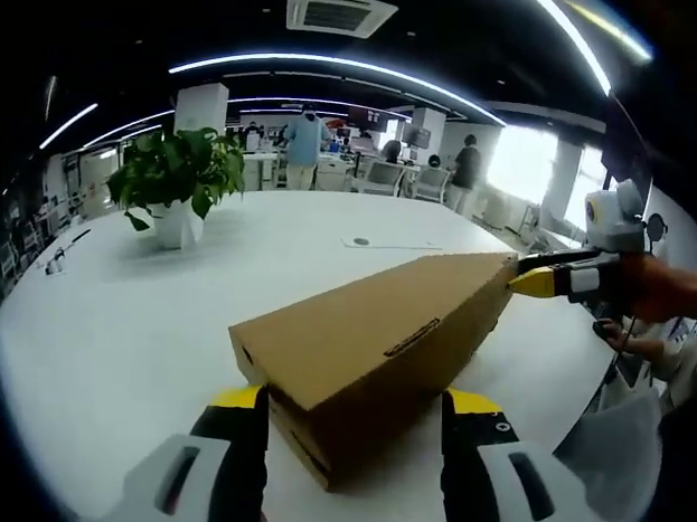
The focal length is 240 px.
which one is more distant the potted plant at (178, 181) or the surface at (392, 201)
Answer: The surface at (392, 201).
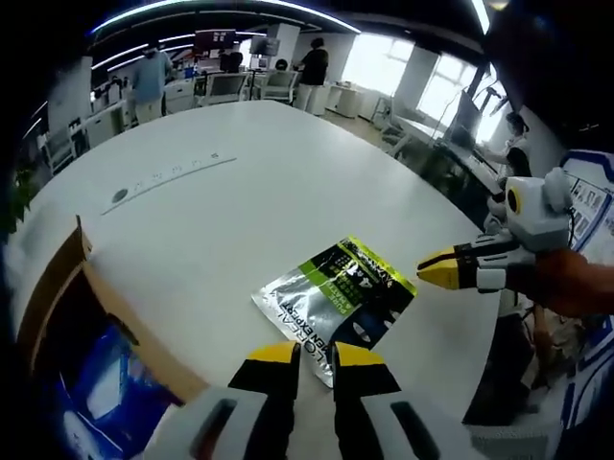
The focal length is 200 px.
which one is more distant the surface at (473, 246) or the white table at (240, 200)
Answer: The white table at (240, 200).
